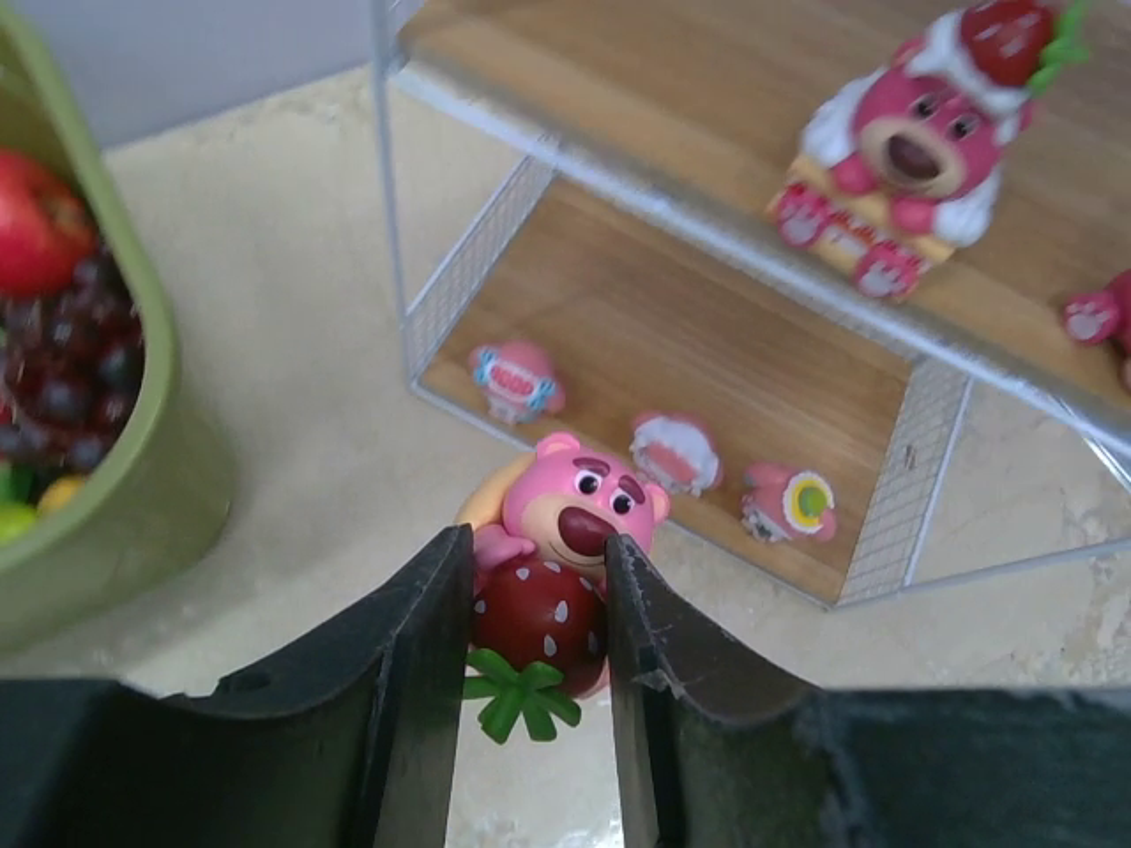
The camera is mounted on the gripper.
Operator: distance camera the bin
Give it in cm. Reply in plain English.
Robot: Relative to the camera, the bin sits at a depth of 27.5 cm.
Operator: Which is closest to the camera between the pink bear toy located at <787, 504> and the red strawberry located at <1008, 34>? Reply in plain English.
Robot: Comparing the pink bear toy located at <787, 504> with the red strawberry located at <1008, 34>, the nearer to the camera is the red strawberry.
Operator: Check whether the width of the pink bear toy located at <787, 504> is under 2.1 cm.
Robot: no
